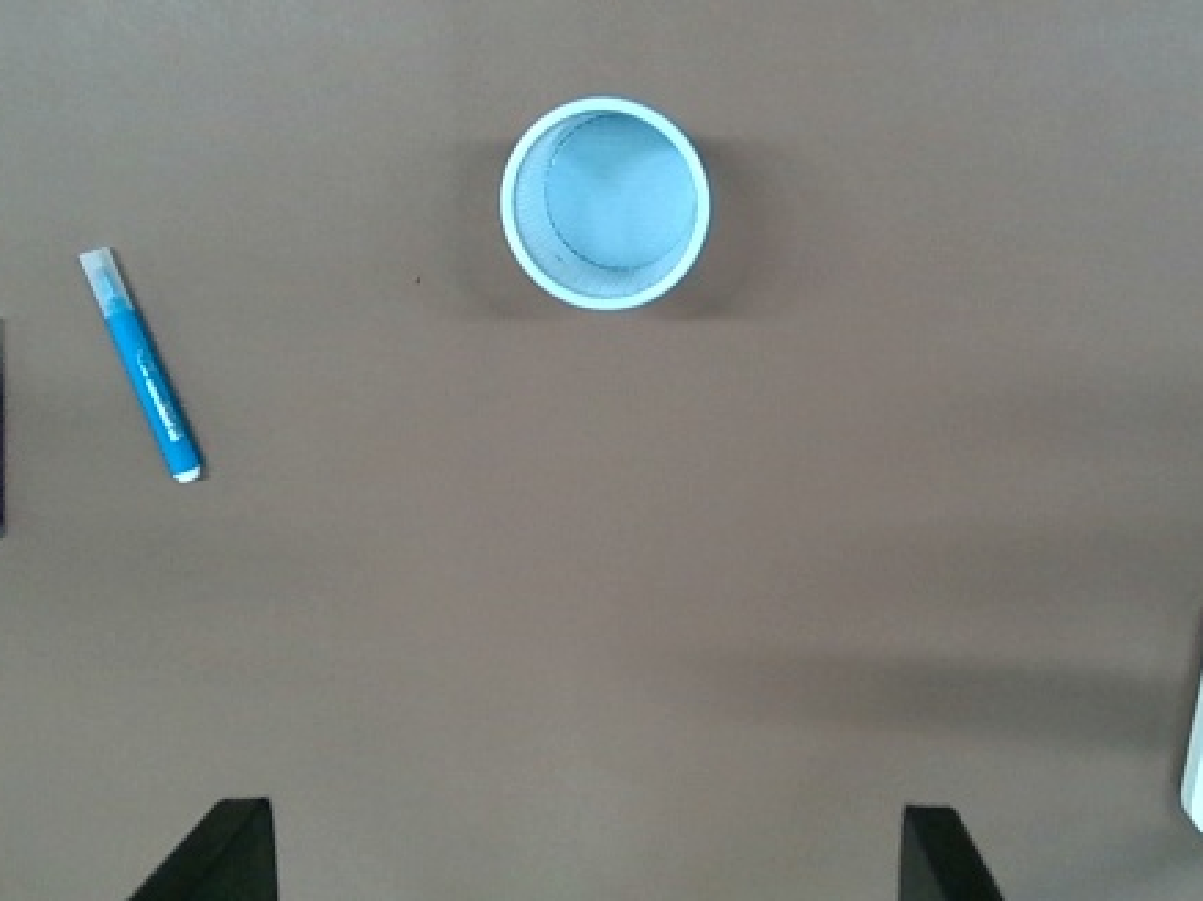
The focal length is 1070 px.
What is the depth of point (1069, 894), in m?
0.667
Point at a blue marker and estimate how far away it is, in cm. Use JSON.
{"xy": [135, 355], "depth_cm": 57.3}
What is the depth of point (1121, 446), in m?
0.582
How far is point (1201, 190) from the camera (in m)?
0.543
